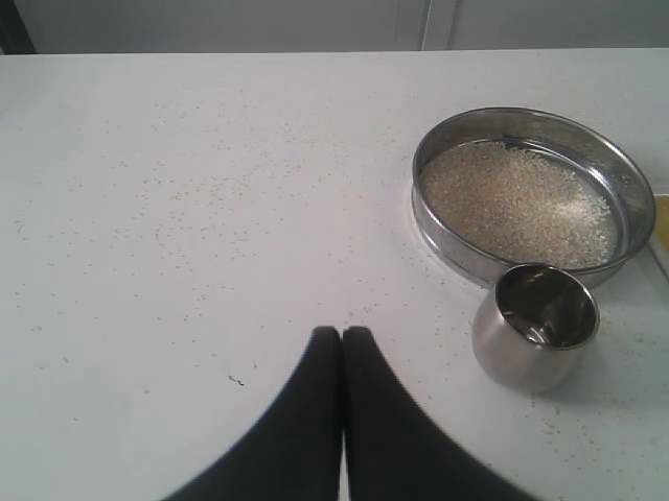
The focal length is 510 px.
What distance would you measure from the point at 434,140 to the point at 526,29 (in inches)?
27.62

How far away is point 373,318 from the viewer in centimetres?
41.1

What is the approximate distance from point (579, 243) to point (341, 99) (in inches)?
11.90

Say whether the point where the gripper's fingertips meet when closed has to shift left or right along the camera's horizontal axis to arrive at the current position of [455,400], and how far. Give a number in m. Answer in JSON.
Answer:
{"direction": "right", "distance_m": 0.085}

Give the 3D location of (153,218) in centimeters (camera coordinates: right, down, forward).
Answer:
(-16.6, -0.8, 47.6)

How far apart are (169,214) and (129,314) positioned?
0.11 metres

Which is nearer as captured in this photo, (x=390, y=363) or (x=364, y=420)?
(x=364, y=420)

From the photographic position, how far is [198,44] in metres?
1.04

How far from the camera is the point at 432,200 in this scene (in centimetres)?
49.5

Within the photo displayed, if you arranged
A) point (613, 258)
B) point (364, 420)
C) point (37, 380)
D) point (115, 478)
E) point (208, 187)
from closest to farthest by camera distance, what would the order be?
point (364, 420) < point (115, 478) < point (37, 380) < point (613, 258) < point (208, 187)

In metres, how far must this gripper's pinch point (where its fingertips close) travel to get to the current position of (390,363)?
0.28

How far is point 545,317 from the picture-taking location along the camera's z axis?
0.38 metres

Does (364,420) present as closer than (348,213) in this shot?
Yes

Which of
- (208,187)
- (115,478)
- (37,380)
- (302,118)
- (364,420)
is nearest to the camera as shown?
(364,420)

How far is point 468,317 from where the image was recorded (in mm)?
418

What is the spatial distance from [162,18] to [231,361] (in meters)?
0.83

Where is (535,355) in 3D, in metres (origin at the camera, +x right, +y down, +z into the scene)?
(0.127, 0.081, 0.325)

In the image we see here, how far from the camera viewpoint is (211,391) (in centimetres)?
36.8

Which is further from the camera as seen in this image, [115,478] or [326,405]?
[115,478]

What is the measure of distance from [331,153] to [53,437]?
34.6 cm

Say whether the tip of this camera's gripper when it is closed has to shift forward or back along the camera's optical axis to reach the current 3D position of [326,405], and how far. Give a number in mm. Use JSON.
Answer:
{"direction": "back", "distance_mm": 37}

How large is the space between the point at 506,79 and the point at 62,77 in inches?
21.16

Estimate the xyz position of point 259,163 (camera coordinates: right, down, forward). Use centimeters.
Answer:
(-7.5, -6.6, 52.9)

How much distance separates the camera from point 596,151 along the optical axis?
520mm

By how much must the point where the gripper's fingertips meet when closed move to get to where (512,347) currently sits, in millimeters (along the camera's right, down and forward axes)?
(114, 45, 213)

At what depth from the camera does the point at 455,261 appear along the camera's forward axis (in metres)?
0.44

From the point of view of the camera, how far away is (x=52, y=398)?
36.3 centimetres
